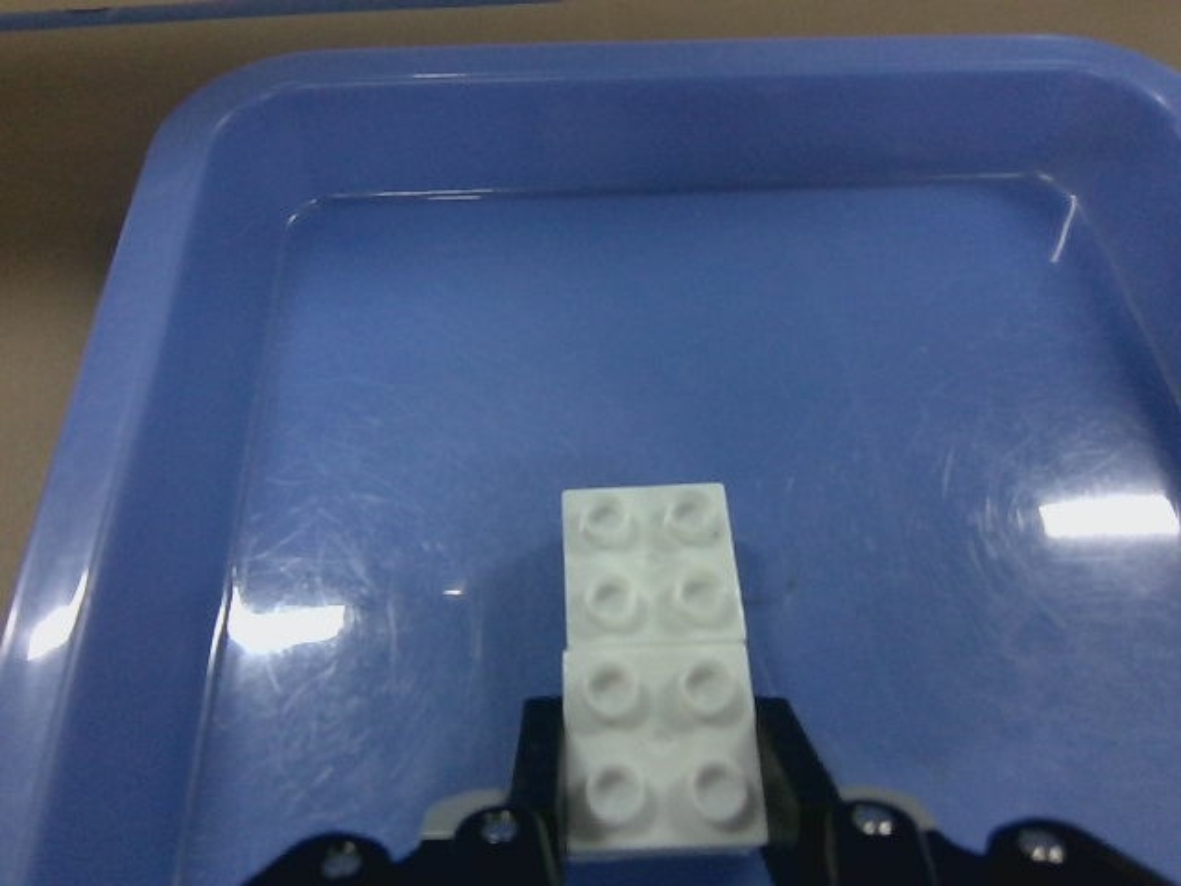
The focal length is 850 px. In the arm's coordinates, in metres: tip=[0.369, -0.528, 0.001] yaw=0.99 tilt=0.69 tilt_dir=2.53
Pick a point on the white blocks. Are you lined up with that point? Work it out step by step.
White blocks: pixel (657, 626)
Spot straight below the gripper: (659, 757)
Offset right in the image ≈ -0.001 m
Offset up in the image ≈ 0.017 m
Image right, in the arm's axes = (cos(yaw), sin(yaw)) = (cos(0.99), sin(0.99)) = (0.549, 0.836)
Image up, in the arm's axes = (-sin(yaw), cos(yaw)) = (-0.836, 0.549)
Move = offset right × image right + offset up × image up = -0.001 × (0.549, 0.836) + 0.017 × (-0.836, 0.549) = (-0.015, 0.008) m
Target = tip + move = (0.369, -0.528) + (-0.015, 0.008) = (0.354, -0.520) m
Length of the move = √((-0.015)² + 0.008²) = 0.017 m
Lined up (within 0.02 m)? 0.017 < 0.02, so yes
